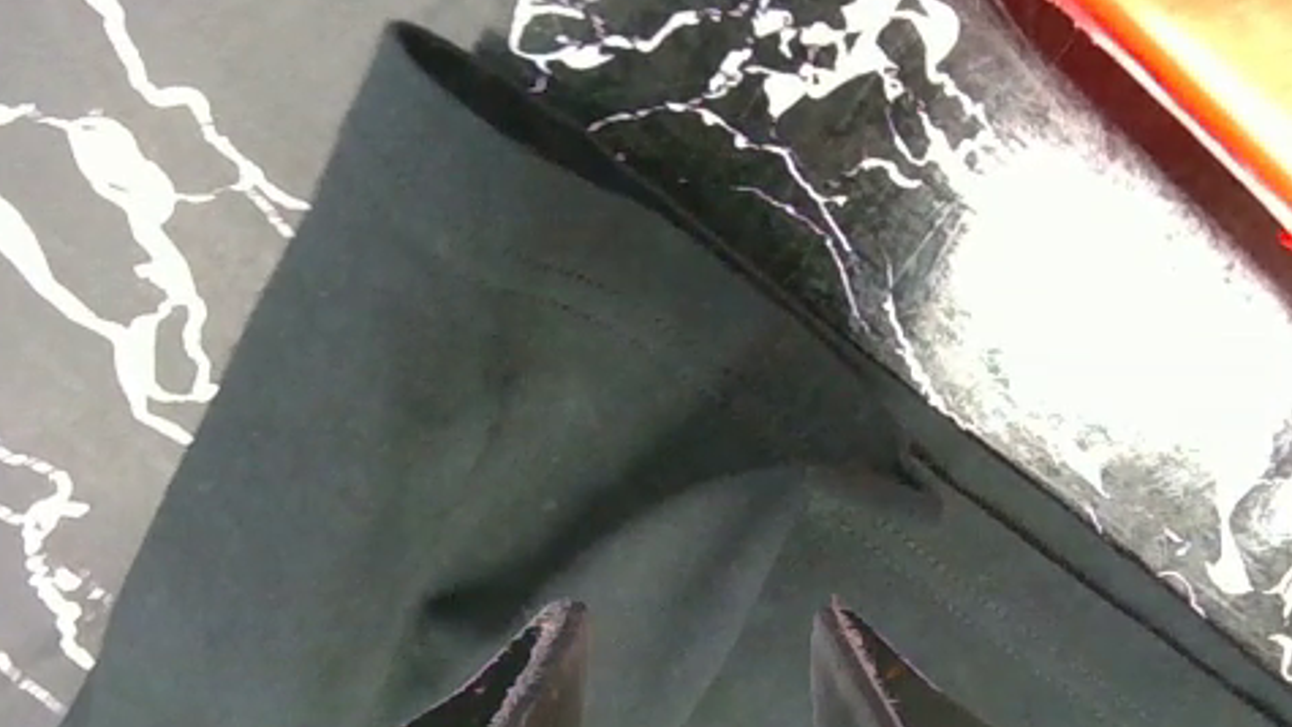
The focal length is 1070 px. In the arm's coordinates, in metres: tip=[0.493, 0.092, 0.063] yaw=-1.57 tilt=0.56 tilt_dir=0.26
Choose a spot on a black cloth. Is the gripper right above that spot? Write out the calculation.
Black cloth: at (501, 401)
Spot straight below the gripper: (744, 511)
Offset right in the image ≈ -0.043 m
Offset up in the image ≈ 0.021 m
Image right, in the arm's axes = (cos(yaw), sin(yaw)) = (cos(-1.57), sin(-1.57)) = (0.001, -1.000)
Image up, in the arm's axes = (-sin(yaw), cos(yaw)) = (1.000, 0.001)
Move = offset right × image right + offset up × image up = -0.043 × (0.001, -1.000) + 0.021 × (1.000, 0.001) = (0.021, 0.043) m
Target = tip + move = (0.493, 0.092) + (0.021, 0.043) = (0.514, 0.135) m
Length of the move = √(0.021² + 0.043²) = 0.048 m
Lined up (within 0.02 m)? 0.048 ≥ 0.02, so no
